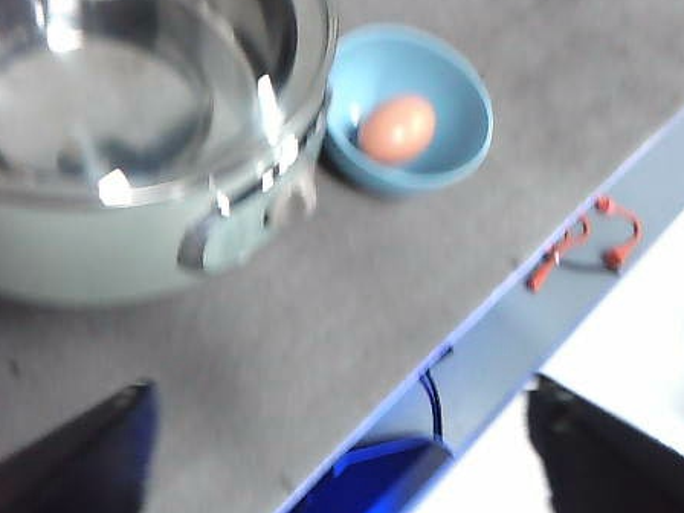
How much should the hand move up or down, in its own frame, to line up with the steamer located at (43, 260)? down by 36 millimeters
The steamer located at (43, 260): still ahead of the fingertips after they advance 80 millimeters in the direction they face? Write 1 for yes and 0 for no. 1
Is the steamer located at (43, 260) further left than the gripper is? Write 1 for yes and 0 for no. 1
